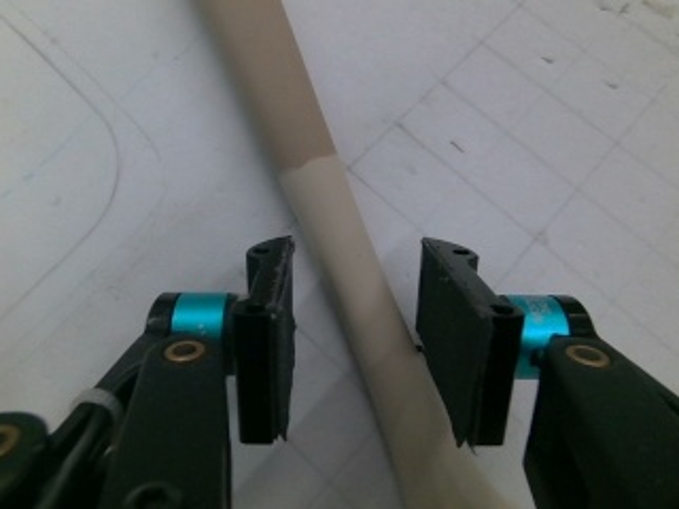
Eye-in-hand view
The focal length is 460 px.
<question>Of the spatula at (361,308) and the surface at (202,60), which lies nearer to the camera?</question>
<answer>the spatula at (361,308)</answer>
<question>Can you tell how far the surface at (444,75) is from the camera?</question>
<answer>135 millimeters</answer>
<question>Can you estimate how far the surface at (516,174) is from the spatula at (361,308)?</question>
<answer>58 millimeters</answer>
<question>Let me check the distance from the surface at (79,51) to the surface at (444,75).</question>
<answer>105 millimeters</answer>
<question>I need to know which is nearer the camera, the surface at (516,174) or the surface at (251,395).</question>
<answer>the surface at (251,395)</answer>
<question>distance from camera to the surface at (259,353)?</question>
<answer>70 millimeters</answer>
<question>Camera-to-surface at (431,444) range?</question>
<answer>93 millimeters</answer>
